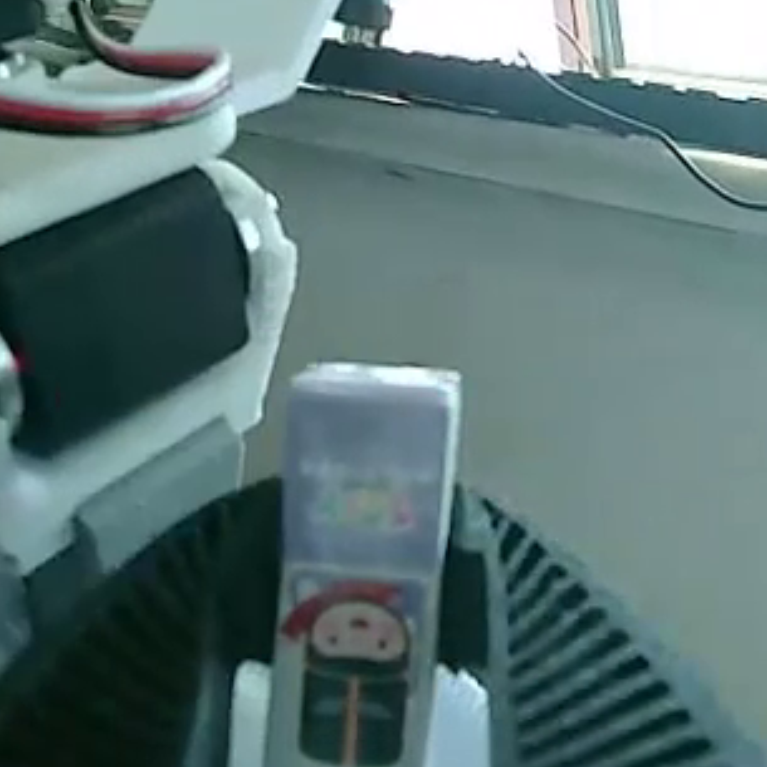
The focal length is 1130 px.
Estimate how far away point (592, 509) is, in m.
0.54
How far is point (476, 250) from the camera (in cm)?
58.6
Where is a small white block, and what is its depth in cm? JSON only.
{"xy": [368, 526], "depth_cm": 11.3}
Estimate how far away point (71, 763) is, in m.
0.08
